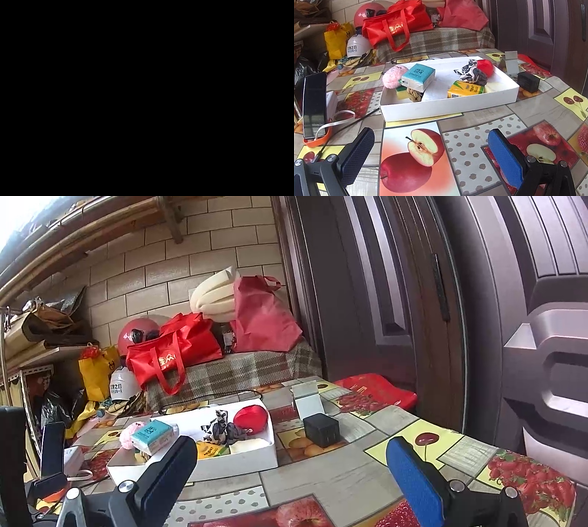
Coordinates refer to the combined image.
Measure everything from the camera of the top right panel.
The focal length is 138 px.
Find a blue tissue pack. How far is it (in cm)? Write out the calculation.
Pixel: (418, 78)
Edges: (405, 72), (430, 82)
Apparent span = √((430 − 405)² + (82 − 72)²) = 27 px
Physical span ≈ 5.8 cm
Distance = focal length × physical span / apparent span = 138 × 5.8 / 27 = 29.6 cm
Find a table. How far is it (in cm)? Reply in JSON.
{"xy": [477, 122], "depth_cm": 24.4}
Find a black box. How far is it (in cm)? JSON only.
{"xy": [528, 81], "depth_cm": 30.8}
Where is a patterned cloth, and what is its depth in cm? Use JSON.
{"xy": [469, 71], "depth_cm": 31.1}
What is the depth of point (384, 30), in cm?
68.1
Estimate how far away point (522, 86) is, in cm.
33.3
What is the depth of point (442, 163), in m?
0.177
